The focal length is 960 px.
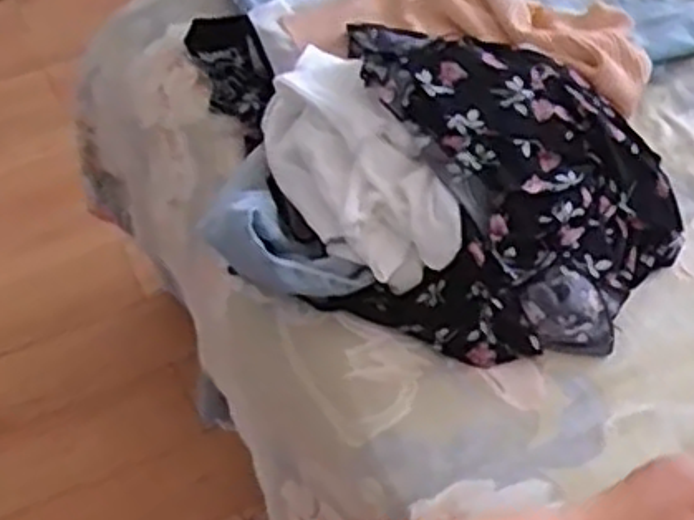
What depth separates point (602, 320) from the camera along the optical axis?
0.670 metres

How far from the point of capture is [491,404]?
0.650 metres

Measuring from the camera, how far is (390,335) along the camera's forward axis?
704 millimetres

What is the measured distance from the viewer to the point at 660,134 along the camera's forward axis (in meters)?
0.835

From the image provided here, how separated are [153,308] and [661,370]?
0.975 m

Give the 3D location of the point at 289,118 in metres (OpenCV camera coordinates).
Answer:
(-0.043, -0.112, 0.812)

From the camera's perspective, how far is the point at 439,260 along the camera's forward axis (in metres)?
0.692

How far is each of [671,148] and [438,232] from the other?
0.272 meters

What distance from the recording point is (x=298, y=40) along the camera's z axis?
34.81 inches

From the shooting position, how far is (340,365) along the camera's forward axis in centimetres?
71.0

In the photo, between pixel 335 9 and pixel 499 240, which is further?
pixel 335 9

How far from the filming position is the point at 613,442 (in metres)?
0.610

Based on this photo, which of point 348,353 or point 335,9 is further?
point 335,9

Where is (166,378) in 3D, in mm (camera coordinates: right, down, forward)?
(-236, 162, 1336)

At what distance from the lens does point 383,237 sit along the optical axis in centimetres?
72.1

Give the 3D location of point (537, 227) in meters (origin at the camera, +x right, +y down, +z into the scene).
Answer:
(0.137, -0.024, 0.685)

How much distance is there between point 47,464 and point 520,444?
0.817 m

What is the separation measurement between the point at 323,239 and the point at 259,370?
5.97 inches

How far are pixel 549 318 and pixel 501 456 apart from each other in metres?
0.109

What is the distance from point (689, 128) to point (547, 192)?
0.719ft
